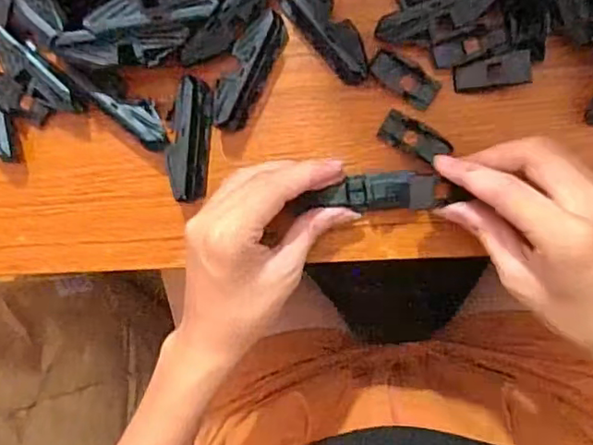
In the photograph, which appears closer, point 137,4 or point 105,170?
point 137,4

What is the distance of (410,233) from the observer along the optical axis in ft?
1.111

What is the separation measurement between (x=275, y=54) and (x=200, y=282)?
0.463 ft

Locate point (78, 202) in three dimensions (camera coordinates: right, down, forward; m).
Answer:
(-0.137, -0.012, 0.365)

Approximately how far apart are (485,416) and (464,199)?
212mm

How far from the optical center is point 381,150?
0.337 metres

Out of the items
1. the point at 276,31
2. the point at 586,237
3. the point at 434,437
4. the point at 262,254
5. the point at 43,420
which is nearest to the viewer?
the point at 586,237

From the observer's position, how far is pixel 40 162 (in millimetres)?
367

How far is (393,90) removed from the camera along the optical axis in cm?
33.4

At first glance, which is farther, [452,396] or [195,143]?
[452,396]

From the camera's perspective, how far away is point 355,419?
0.442 metres

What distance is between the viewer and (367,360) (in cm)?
50.1

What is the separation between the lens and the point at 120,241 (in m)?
0.362

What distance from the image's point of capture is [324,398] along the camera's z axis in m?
0.458

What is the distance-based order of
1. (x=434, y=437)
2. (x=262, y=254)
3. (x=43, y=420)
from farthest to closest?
1. (x=43, y=420)
2. (x=434, y=437)
3. (x=262, y=254)

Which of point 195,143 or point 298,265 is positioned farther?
point 195,143

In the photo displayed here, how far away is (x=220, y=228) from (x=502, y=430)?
0.274m

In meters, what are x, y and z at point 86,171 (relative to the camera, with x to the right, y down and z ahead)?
(-0.131, -0.032, 0.363)

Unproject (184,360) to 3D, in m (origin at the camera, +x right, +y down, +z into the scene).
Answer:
(-0.061, 0.075, 0.317)

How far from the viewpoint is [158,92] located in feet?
1.152

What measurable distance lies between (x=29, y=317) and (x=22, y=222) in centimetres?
43.6

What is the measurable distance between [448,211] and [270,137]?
11.4cm

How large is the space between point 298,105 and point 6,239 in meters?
0.203
